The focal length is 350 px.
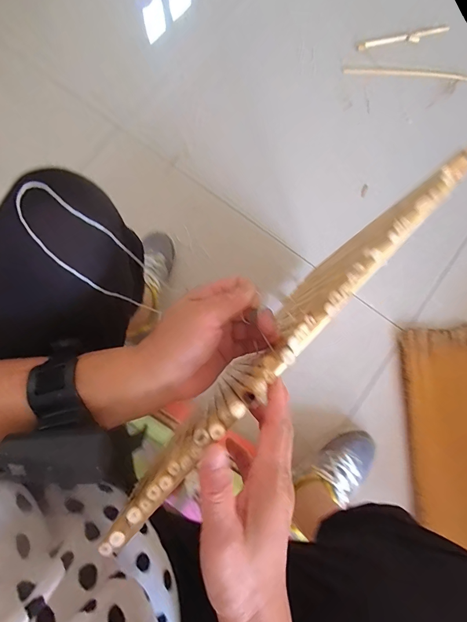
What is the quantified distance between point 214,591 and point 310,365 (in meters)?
0.634

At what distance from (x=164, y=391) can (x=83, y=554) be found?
14.4 cm

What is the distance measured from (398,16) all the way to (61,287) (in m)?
1.098

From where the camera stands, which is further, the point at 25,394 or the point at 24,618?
the point at 25,394

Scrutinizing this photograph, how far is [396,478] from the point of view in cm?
68.4

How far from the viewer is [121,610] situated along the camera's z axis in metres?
0.260

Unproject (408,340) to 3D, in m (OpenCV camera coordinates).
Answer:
(0.377, 0.063, 0.752)

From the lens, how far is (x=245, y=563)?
207 mm

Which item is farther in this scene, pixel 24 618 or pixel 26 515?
pixel 26 515

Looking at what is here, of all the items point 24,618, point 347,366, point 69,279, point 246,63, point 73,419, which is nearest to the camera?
point 24,618

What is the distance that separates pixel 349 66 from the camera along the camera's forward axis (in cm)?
88.0

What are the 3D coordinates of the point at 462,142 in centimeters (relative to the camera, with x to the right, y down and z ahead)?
(54.8, -40.2, 83.6)

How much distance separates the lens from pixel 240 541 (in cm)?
20.6

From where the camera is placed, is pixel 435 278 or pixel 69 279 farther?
pixel 435 278

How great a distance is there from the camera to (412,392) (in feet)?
2.425

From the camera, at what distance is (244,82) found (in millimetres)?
848

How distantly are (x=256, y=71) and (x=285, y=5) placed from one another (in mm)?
190

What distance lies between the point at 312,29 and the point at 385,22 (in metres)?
0.192

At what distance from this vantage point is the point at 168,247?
2.570ft

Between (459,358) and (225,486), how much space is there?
28.17 inches

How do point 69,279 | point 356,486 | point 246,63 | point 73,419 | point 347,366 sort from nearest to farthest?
1. point 73,419
2. point 69,279
3. point 356,486
4. point 347,366
5. point 246,63

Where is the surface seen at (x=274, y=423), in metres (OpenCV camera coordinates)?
(0.031, 0.084, 0.263)

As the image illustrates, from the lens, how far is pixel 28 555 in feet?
0.816
